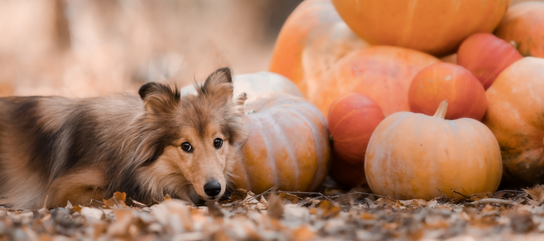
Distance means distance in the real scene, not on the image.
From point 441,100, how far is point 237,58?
904 cm

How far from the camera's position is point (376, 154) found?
3305mm

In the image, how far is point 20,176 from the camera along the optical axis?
361cm

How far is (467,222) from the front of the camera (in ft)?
7.36

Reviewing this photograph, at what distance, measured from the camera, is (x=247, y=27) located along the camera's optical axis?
12.7 metres

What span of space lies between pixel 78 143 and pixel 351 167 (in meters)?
2.40

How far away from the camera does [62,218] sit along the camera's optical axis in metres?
2.32

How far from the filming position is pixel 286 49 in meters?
5.51

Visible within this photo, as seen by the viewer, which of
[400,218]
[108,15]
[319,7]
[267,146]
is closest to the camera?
[400,218]

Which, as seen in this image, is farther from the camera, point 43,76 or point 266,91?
point 43,76

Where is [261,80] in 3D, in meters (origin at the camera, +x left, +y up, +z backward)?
(0.11, 0.42, -4.52)

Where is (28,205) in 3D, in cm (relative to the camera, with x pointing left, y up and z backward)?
(193, -67, -341)

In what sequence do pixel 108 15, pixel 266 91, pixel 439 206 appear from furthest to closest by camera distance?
1. pixel 108 15
2. pixel 266 91
3. pixel 439 206

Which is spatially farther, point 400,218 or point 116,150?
point 116,150

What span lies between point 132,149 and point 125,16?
28.6 feet

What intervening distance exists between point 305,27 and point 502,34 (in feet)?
7.24

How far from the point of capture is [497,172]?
128 inches

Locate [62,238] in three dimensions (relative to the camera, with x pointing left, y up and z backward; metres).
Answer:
(0.95, -0.54, -1.96)

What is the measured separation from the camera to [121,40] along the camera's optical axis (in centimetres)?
1071

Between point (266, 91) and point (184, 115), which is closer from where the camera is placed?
point (184, 115)

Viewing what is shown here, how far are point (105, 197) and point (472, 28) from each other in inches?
147

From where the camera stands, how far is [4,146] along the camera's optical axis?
3658 millimetres

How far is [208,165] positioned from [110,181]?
0.80 metres
